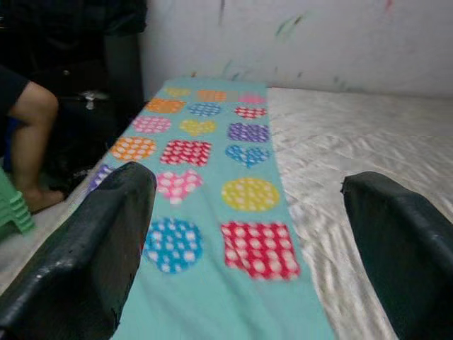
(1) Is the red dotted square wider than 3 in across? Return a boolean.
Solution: True
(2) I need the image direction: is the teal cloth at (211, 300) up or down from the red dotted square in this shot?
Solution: down
